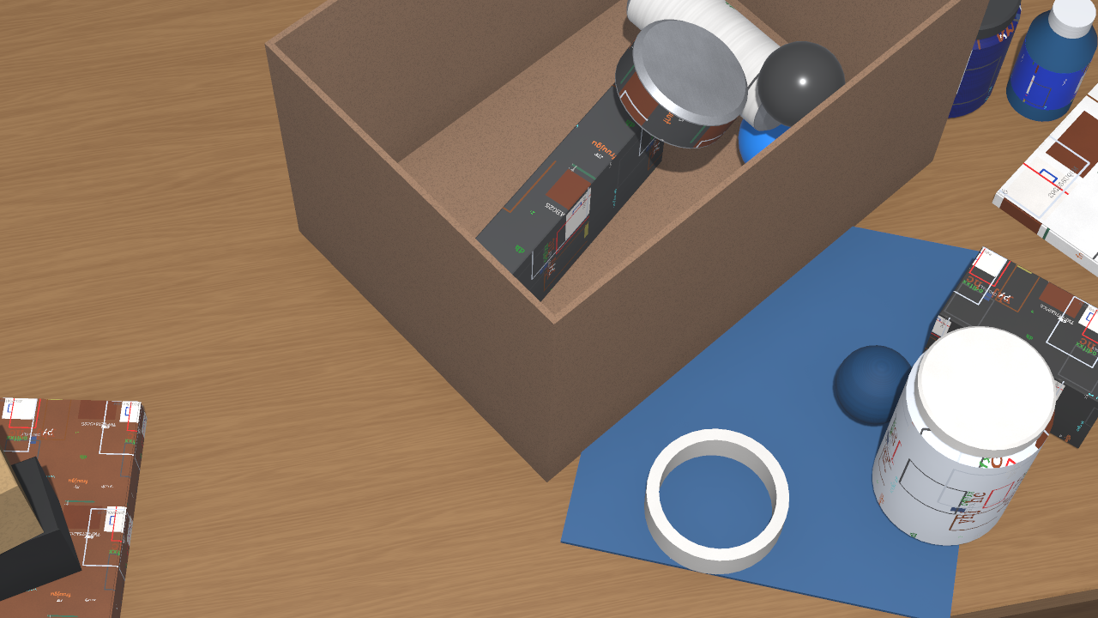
1. How far is the box located at x=572, y=196 from where the picture was taken?
A: 9 ft
B: 2 ft
C: 1 ft
D: 4 ft
D
2. Distance of the ball located at x=871, y=383 from the lens?
A: 6 ft
B: 4 ft
C: 3 ft
D: 9 ft
B
3. What distance separates the point at x=1072, y=608 from the camera?
A: 10 ft
B: 7 ft
C: 4 ft
D: 5 ft
B
